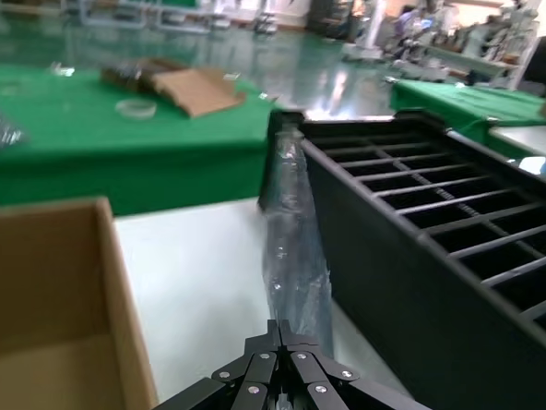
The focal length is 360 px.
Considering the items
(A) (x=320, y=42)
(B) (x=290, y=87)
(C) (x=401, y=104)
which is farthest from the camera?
(A) (x=320, y=42)

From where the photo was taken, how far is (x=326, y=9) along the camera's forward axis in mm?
7304

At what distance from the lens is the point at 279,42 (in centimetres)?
655.3

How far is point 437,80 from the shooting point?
219.01 inches

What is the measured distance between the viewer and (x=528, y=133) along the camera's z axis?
4.861ft

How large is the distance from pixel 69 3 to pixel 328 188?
6.43 metres

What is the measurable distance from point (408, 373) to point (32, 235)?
1.189ft

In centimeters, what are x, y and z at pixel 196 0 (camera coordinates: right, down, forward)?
(-122.6, -329.0, 571.4)

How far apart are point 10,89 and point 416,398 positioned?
1090mm

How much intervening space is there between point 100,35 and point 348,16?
462.7cm

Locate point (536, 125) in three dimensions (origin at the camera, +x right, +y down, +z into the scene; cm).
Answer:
(116.4, -35.3, 160.3)

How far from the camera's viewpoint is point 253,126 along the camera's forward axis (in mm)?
971

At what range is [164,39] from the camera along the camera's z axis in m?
5.21

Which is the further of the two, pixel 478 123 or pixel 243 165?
pixel 478 123

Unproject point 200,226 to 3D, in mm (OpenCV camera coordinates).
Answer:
(-107, 32, 535)

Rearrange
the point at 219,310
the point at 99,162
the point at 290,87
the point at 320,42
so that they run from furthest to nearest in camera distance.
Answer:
the point at 320,42, the point at 290,87, the point at 99,162, the point at 219,310

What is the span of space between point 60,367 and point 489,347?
0.36 meters

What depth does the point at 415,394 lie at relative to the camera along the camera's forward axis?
0.36 metres

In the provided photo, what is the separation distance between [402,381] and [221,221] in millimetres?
319

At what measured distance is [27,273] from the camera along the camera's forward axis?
11.10 inches

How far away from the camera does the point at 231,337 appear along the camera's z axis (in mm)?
387

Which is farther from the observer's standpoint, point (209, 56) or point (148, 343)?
point (209, 56)
